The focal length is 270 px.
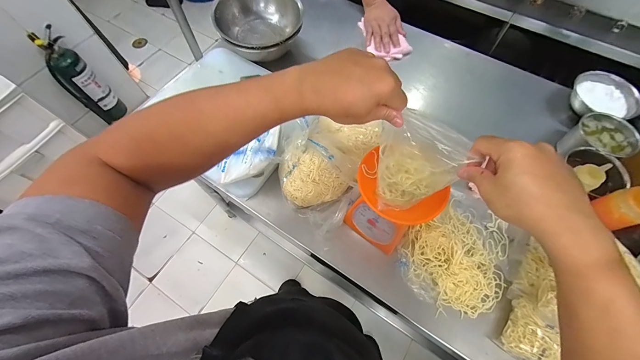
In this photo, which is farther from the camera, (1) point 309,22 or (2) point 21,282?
(1) point 309,22

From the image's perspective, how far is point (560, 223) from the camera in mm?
227

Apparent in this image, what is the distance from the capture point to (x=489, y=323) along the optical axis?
1.714 feet

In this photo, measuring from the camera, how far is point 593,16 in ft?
3.991

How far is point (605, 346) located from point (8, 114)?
1513 millimetres

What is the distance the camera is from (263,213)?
63.9 centimetres

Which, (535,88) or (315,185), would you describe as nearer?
(315,185)

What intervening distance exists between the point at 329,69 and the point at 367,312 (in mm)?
1272

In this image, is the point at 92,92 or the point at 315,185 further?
the point at 92,92

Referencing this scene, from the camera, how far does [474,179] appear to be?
1.036ft

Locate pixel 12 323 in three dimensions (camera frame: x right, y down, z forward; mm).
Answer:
(-181, 84, 158)

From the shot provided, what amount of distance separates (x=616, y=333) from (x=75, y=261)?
1.325 ft

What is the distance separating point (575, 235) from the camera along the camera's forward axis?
0.220m

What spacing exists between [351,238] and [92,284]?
0.469 metres

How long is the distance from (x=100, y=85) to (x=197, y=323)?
173.9 cm

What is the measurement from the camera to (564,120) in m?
0.762

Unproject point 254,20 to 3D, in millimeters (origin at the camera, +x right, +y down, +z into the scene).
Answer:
(-201, -486, 823)

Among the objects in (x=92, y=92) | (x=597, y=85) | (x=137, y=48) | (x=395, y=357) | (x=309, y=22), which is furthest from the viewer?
(x=137, y=48)

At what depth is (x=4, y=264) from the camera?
17.9 centimetres

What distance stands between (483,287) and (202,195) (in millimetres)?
1336

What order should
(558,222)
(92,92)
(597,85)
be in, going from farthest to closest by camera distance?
(92,92)
(597,85)
(558,222)

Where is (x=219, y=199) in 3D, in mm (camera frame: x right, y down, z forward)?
(-464, 90, 1243)

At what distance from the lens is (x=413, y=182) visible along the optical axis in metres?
0.396
